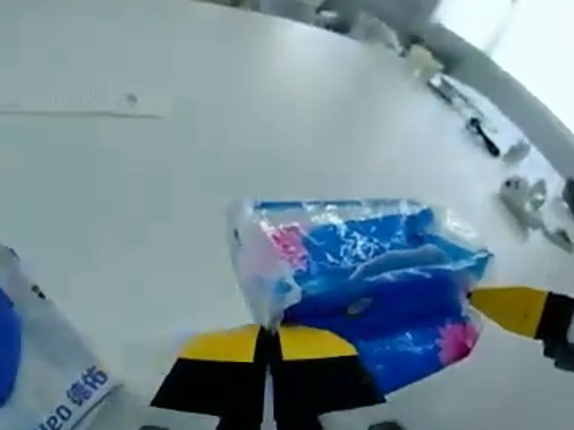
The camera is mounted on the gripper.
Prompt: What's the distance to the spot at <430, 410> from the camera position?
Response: 23.4 centimetres.

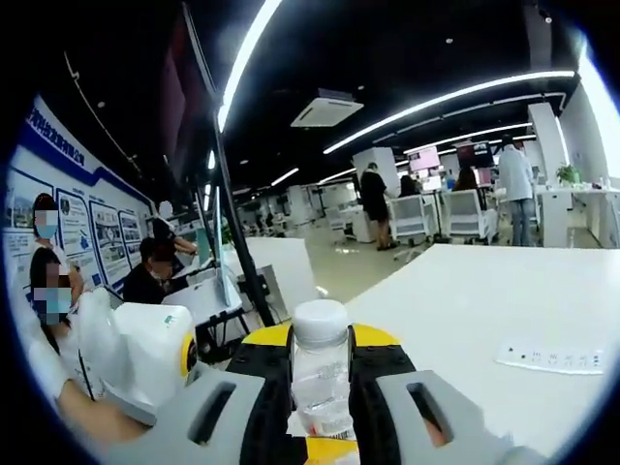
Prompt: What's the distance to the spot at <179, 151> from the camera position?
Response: 45.5 centimetres.

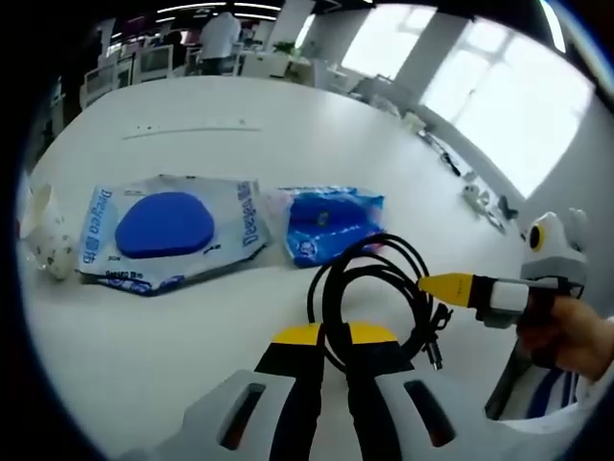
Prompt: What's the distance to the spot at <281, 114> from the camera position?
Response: 41.6 centimetres.

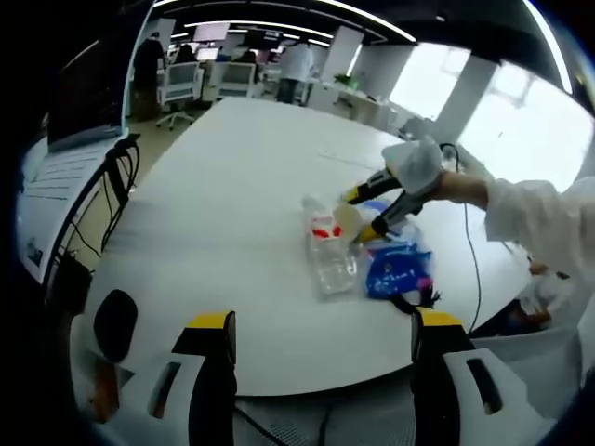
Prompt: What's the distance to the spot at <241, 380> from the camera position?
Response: 16.7 centimetres.

